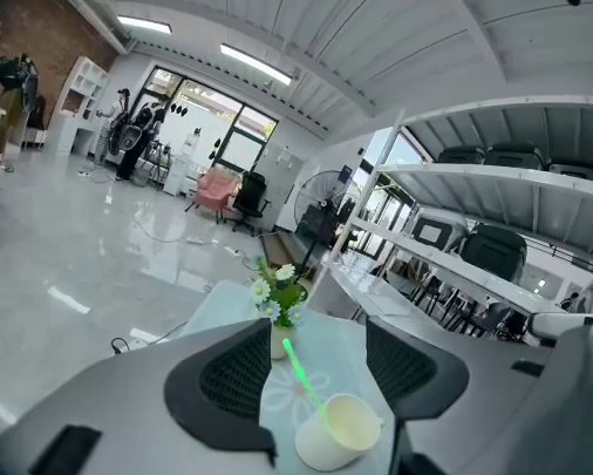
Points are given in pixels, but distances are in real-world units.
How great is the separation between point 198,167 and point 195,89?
183.6 cm

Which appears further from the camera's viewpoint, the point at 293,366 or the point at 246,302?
the point at 246,302

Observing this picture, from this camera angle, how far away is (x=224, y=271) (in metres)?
1.832

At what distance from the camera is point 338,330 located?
52.5cm

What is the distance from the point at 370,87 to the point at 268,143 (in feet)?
7.335

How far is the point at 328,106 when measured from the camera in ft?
9.321

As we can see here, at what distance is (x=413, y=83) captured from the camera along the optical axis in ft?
4.614

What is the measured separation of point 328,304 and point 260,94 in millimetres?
4294

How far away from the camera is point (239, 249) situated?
251.7 centimetres

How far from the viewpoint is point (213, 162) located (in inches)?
145.87

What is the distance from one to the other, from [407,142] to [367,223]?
461.3 cm

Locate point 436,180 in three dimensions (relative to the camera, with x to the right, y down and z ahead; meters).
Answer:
(0.804, -0.333, 0.805)

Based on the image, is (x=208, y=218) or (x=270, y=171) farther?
(x=270, y=171)

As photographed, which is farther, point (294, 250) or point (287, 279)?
point (294, 250)

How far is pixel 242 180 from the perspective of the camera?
331.5cm

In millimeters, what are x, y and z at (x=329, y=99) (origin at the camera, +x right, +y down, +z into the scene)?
(532, -2469, 2605)

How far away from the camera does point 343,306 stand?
1.965 meters
